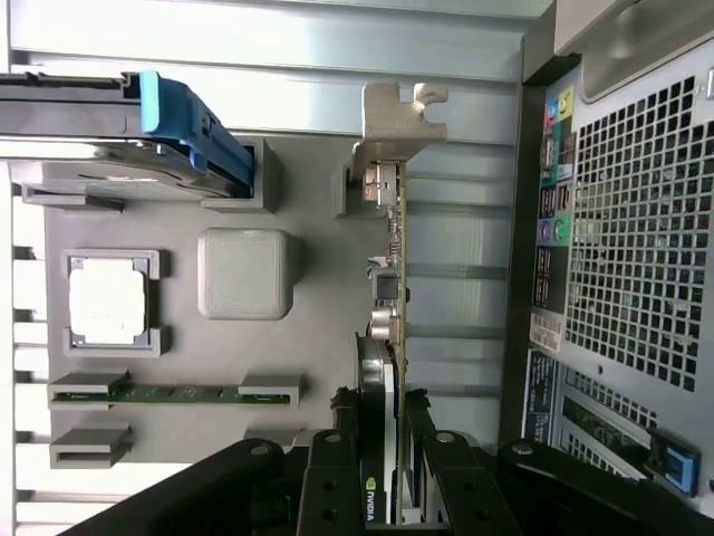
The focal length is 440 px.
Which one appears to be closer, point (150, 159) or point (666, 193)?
point (150, 159)

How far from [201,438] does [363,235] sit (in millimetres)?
167

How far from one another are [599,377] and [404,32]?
0.23m

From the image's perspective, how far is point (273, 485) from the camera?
0.10 meters

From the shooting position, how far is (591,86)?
218 millimetres

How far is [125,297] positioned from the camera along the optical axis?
0.26 metres

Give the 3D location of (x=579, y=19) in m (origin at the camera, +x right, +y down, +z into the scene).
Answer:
(0.104, -0.118, 0.202)

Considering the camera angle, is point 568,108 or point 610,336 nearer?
point 610,336

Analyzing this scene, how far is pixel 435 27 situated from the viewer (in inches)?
10.67

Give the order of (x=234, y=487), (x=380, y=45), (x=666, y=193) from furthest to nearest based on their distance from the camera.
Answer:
(x=380, y=45), (x=666, y=193), (x=234, y=487)

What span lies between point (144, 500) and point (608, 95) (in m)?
0.23

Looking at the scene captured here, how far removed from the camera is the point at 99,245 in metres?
0.27

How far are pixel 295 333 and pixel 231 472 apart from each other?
0.626ft

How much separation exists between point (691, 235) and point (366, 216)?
0.15m

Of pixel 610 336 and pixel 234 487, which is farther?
pixel 610 336

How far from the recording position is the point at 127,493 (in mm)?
289

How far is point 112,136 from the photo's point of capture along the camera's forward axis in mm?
123

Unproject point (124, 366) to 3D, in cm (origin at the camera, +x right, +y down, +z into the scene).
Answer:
(-14.6, 5.9, 27.5)

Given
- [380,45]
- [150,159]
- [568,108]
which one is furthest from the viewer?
[380,45]

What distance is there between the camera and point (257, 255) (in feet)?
0.45

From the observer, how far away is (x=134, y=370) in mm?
276

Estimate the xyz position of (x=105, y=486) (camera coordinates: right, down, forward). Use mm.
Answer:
(-166, 141, 288)

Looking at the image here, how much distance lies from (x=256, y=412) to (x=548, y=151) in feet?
0.78
